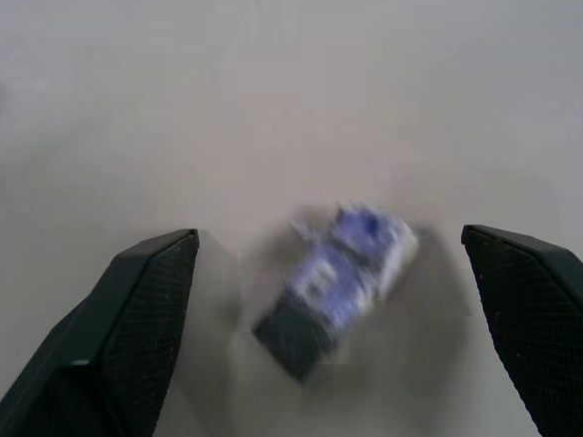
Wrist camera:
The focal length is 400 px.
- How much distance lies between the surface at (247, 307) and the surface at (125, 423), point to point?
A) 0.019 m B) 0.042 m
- B) 0.042 m
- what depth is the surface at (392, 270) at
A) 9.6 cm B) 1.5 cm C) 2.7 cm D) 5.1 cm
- A) 9.6 cm
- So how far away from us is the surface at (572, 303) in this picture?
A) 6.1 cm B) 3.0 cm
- A) 6.1 cm
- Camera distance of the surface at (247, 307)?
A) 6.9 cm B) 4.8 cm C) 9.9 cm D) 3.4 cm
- C) 9.9 cm
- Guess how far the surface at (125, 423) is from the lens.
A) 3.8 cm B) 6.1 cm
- B) 6.1 cm
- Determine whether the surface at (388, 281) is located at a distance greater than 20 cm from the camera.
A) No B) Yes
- A) No
